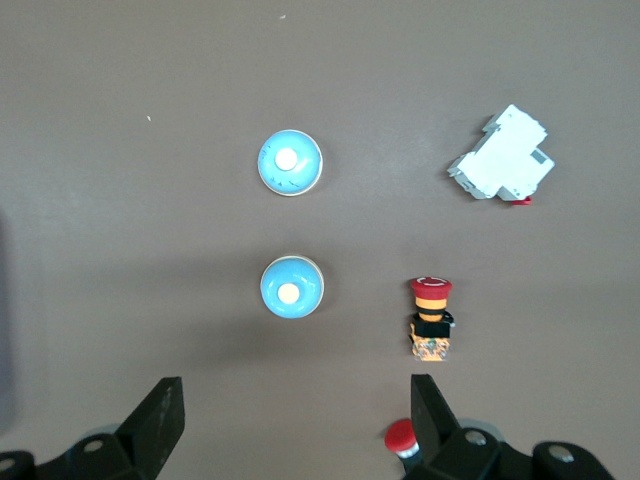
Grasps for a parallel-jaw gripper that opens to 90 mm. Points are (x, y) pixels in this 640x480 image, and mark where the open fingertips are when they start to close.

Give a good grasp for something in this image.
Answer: [[257, 264], [328, 305]]

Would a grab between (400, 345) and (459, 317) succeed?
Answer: Yes

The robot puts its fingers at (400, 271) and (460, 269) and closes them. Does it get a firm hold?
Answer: No

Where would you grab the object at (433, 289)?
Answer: [[399, 317], [459, 316]]

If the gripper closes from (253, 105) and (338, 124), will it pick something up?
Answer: No

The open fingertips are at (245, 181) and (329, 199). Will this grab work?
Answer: No

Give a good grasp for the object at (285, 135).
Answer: [[263, 195], [320, 132]]

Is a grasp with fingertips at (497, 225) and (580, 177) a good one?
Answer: No

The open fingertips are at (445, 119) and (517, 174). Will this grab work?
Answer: No

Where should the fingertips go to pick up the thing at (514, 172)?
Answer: [[458, 193], [541, 146]]

